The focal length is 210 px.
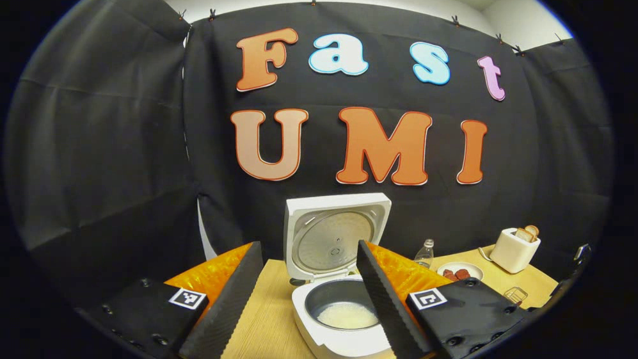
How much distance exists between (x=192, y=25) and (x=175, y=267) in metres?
1.36

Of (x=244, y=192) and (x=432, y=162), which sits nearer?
(x=432, y=162)

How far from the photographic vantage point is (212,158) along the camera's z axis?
0.81 meters

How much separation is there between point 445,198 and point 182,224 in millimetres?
1077

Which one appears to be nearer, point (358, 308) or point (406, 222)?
point (358, 308)

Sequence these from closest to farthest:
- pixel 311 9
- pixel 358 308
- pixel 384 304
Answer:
pixel 384 304 < pixel 358 308 < pixel 311 9

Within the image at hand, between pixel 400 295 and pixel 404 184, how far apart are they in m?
0.70

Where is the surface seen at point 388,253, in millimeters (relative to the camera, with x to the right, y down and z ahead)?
(48, 58, 126)

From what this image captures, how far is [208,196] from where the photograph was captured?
85.3 centimetres

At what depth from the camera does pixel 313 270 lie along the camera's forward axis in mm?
450

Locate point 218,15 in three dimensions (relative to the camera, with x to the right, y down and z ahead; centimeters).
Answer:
(-51.8, -97.0, 63.4)

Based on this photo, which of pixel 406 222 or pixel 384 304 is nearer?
pixel 384 304

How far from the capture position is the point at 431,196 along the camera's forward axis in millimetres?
718

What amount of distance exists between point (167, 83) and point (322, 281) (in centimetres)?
97.9

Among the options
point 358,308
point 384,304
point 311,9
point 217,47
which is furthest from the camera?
point 217,47

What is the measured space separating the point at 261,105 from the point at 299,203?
55.2 cm

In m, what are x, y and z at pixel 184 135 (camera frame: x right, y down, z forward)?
(-0.594, -0.211, 0.744)

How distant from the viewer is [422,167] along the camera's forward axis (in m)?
0.69

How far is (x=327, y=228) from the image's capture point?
0.41 meters

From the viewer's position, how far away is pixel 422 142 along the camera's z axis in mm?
673

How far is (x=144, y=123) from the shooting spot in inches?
18.85

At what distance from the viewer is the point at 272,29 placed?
2.109ft

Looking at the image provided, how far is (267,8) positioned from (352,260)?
1202 millimetres
